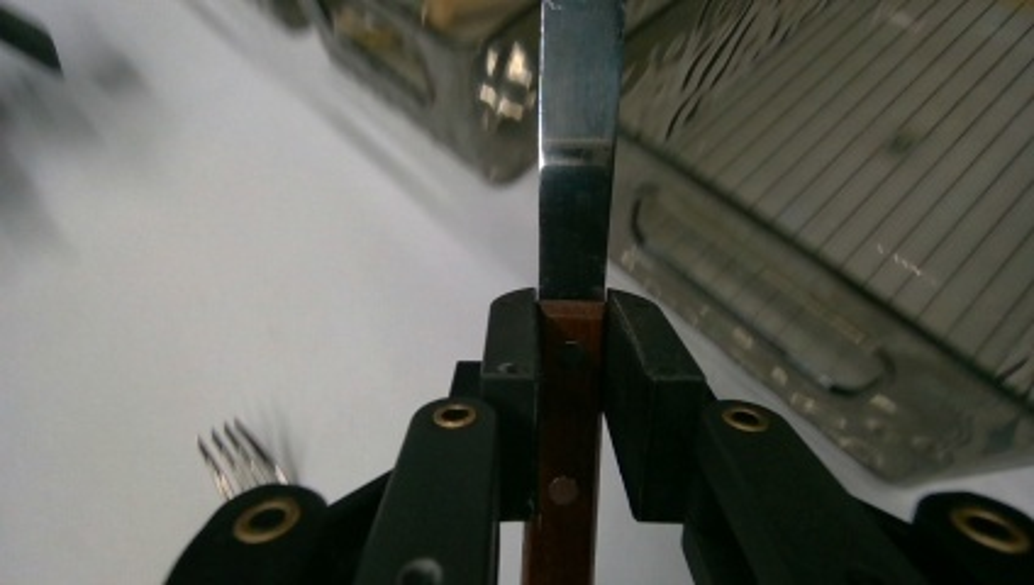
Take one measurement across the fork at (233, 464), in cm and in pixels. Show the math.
Actual span ≈ 2.1 cm
Edge pixels: (212, 474), (263, 450)
Span in the image = √((263 - 212)² + (474 - 450)²) = 56 px
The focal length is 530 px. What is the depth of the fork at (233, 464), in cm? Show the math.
Depth = focal length × actual span / span in the image = 530 × 2.1 / 56 = 19.9 cm
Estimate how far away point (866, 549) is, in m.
0.048
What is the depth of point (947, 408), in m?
0.124
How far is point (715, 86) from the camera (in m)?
0.240
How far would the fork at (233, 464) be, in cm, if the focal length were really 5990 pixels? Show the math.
Depth = focal length × actual span / span in the image = 5990 × 2.1 / 56 = 224.6 cm
